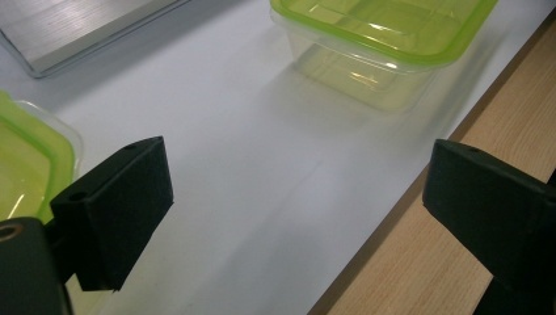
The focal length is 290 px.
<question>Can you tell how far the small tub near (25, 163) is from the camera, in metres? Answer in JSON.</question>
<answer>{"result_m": 0.174}</answer>
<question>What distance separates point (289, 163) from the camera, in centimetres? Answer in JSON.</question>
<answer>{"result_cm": 16.4}</answer>
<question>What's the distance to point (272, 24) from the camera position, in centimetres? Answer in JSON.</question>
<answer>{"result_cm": 24.2}</answer>
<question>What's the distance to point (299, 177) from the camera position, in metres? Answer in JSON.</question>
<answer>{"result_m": 0.158}</answer>
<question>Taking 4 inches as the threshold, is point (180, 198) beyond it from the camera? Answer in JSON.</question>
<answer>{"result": true}</answer>
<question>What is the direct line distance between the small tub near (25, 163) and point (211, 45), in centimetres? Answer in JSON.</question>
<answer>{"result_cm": 15.0}</answer>
